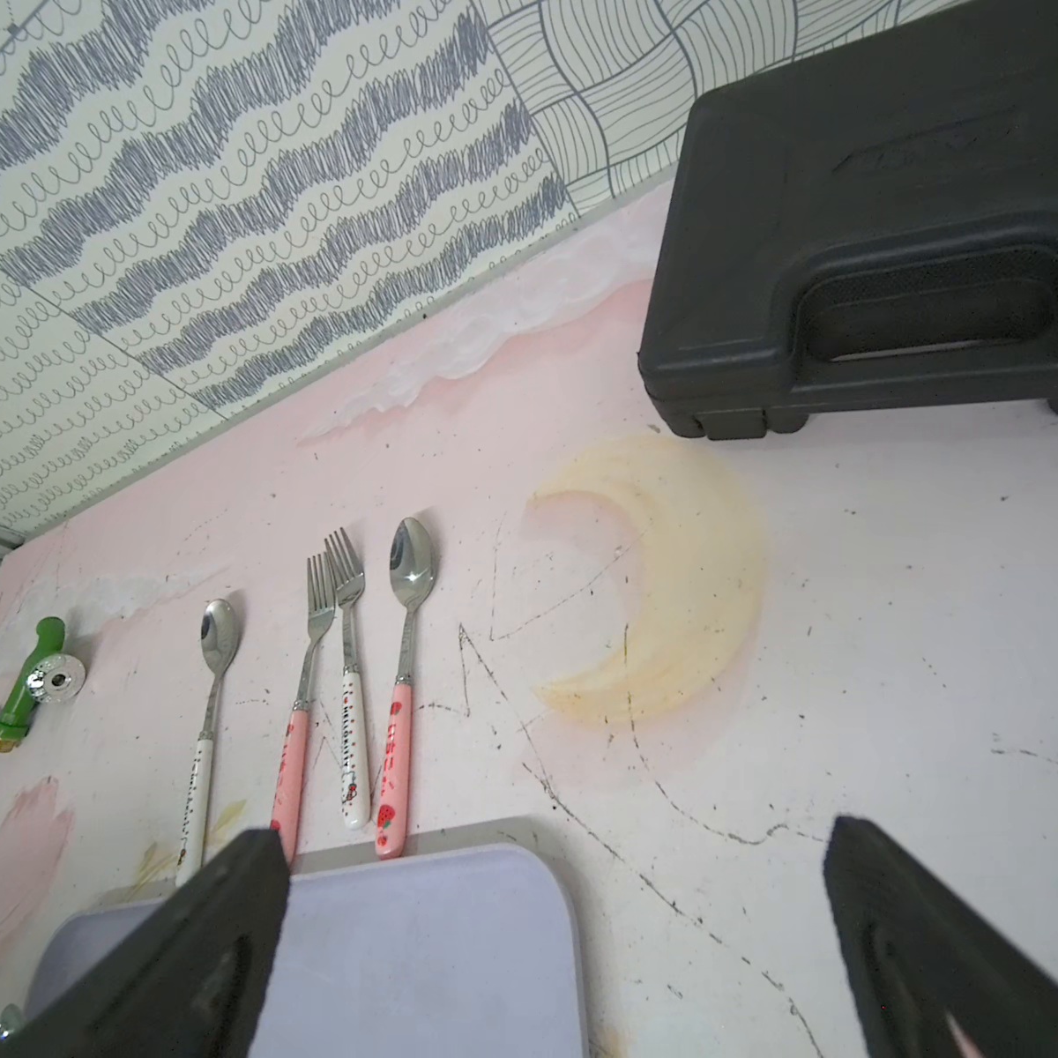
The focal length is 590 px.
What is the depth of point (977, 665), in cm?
22.3
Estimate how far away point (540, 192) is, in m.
0.47
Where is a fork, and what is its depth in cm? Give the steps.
Pixel: (347, 567)
Opposite edges: (343, 529), (361, 827)
Size in the image = sqrt((361 - 343)^2 + (827 - 529)^2) = 299 px
Physical size ≈ 19.1 cm
Depth = focal length * physical size / size in the image = 590 * 19.1 / 299 = 37.7 cm
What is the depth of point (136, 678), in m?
0.48
